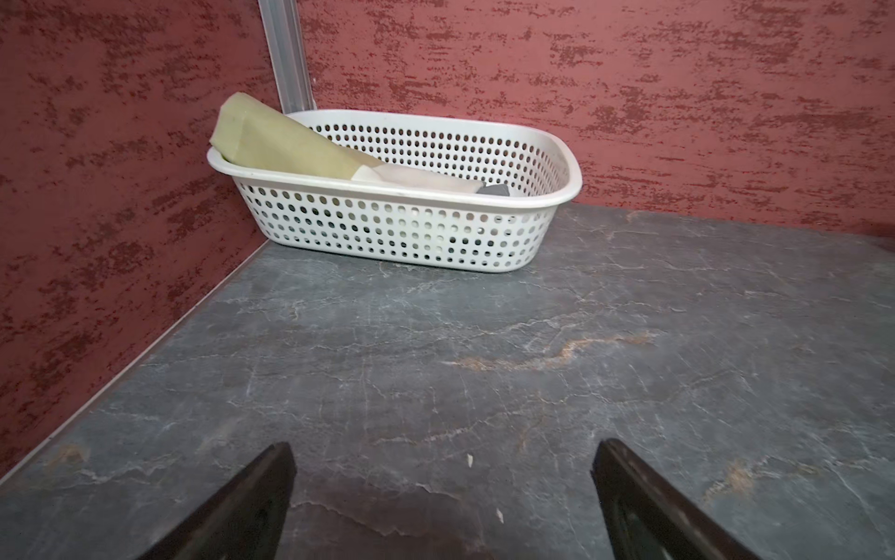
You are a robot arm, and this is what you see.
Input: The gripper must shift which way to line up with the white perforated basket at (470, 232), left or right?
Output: Right
